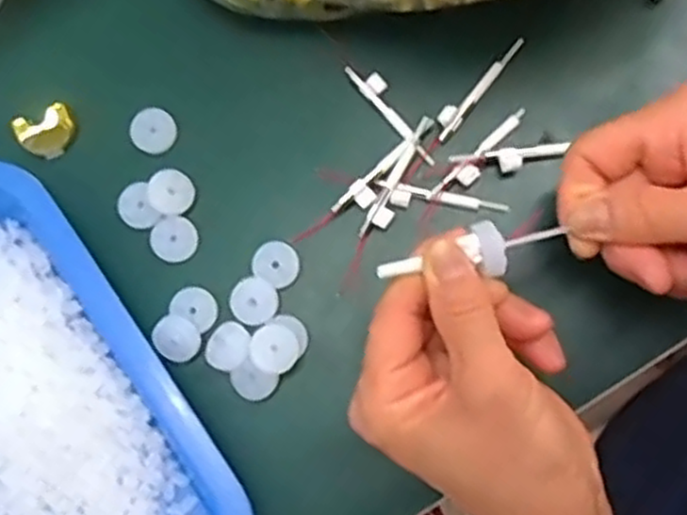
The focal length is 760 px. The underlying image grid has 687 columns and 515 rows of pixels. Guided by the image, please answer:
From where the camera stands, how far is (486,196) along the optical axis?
340mm

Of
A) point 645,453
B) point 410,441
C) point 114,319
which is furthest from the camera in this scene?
point 645,453

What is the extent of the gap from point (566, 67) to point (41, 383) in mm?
271

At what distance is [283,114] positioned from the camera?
1.151 feet

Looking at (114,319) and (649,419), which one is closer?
(114,319)

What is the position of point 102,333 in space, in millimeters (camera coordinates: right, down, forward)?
(-107, 34, 334)

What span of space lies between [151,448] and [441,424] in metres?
0.14

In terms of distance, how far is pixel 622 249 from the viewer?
0.932ft

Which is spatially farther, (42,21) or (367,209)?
(42,21)

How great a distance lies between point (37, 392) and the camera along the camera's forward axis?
317 mm

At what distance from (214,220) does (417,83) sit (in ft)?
0.37

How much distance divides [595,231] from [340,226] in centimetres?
11.2

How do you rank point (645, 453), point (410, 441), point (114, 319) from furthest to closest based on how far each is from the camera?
point (645, 453)
point (114, 319)
point (410, 441)

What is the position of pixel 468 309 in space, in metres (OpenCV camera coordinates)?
(0.044, 0.018, 0.268)

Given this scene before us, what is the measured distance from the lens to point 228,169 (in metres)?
0.35

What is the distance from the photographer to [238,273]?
34.7 cm

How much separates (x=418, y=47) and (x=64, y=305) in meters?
0.20

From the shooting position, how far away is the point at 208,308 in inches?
13.46

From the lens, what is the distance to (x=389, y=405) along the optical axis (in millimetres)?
272

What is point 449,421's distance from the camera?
0.858 ft

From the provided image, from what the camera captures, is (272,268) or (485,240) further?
(272,268)

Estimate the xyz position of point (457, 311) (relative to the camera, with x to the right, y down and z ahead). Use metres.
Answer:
(0.040, 0.019, 0.267)

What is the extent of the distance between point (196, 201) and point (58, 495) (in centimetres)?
14.0
